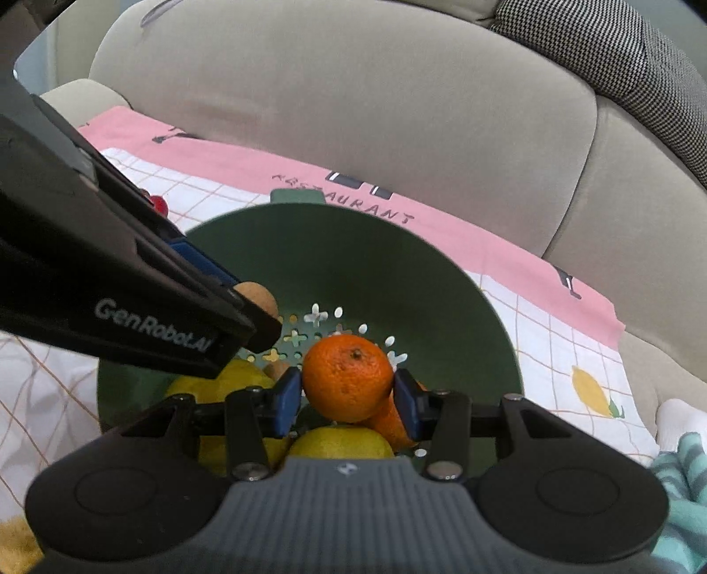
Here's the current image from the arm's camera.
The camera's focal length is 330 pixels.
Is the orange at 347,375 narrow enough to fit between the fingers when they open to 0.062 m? Yes
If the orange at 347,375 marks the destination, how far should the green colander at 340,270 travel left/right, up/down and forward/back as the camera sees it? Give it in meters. 0.005 m to the right, 0.049 m down, 0.089 m back
